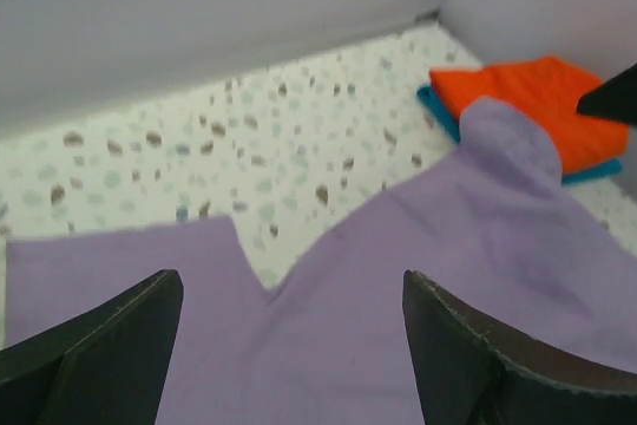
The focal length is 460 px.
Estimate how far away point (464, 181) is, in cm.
56.4
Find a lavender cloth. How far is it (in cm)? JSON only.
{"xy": [290, 386], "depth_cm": 37.5}
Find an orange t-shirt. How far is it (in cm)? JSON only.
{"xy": [545, 87], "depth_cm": 59.9}
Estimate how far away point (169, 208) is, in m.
0.443
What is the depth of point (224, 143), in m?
0.505
